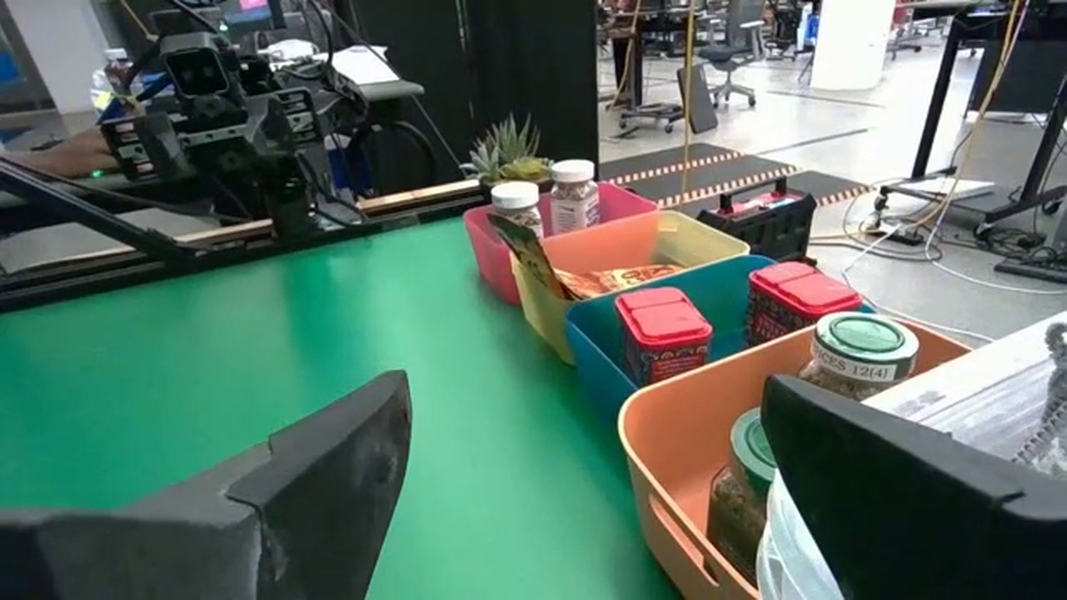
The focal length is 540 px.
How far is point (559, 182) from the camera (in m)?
0.570
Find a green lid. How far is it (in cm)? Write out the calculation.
Position in the image: (751, 444)
Opposite edges: (740, 416), (764, 498)
Size in pixels = √((764 − 740)² + (498 − 416)²) = 85 px
Real size ≈ 3.2 cm
Distance = focal length × real size / size in pixels = 540 × 3.2 / 85 = 20.3 cm
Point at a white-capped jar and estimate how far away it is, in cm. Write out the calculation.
Position in the image: (576, 192)
Opposite edges: (552, 196), (597, 196)
Size in pixels = 597 − 552 = 45 px
Real size ≈ 4.8 cm
Distance = focal length × real size / size in pixels = 540 × 4.8 / 45 = 57.6 cm
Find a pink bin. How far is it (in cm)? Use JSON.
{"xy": [490, 267], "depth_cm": 56.2}
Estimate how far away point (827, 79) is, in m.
5.096
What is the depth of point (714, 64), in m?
4.894
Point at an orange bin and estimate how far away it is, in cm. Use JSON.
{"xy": [679, 415], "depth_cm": 29.3}
